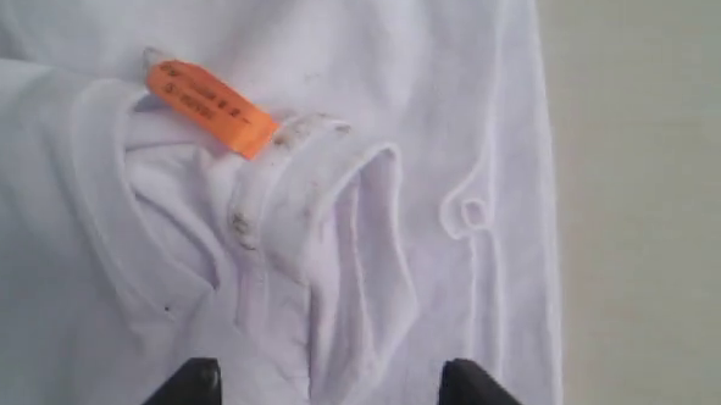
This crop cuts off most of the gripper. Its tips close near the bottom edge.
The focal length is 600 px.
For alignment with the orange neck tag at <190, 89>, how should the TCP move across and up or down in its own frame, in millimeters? Shift 43 mm left and 48 mm up.
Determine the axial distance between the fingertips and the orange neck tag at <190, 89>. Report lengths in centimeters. 9.7 cm or so.
